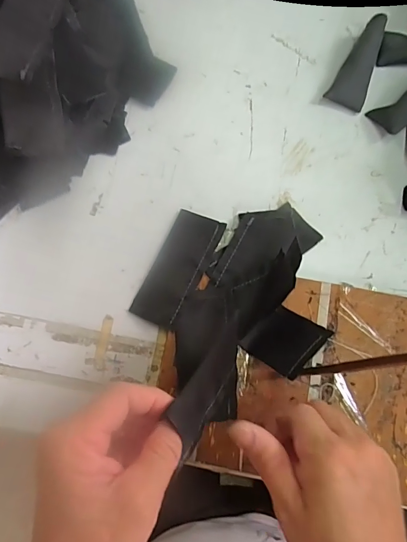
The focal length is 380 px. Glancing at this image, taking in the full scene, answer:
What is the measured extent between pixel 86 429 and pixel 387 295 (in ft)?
0.967

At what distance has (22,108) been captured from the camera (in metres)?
0.353

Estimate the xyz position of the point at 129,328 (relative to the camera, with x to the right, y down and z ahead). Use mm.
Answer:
(-71, 55, 361)

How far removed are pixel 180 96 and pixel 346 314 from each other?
295 millimetres

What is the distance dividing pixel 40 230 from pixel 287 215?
0.254 m

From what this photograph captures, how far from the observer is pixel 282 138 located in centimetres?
41.2

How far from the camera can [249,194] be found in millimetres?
397

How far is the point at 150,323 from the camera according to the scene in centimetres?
36.1

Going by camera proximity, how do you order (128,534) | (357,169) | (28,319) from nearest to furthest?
(128,534) < (28,319) < (357,169)

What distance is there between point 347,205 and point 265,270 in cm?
12.1

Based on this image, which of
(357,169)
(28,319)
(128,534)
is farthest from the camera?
(357,169)

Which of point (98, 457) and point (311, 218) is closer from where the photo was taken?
point (98, 457)

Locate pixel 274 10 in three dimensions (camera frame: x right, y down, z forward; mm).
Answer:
(87, -320, 462)

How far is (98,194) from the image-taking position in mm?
396

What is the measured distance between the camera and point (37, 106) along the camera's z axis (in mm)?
357

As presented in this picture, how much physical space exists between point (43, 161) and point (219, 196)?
181 mm

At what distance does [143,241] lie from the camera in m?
0.383

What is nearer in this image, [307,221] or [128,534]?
[128,534]

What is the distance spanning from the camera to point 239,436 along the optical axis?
218 millimetres

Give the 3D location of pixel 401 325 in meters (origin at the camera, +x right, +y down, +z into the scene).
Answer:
(0.183, 0.051, 0.349)

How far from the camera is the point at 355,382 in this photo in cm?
33.9

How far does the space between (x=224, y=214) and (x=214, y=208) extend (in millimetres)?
12

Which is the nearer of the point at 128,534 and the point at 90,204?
the point at 128,534
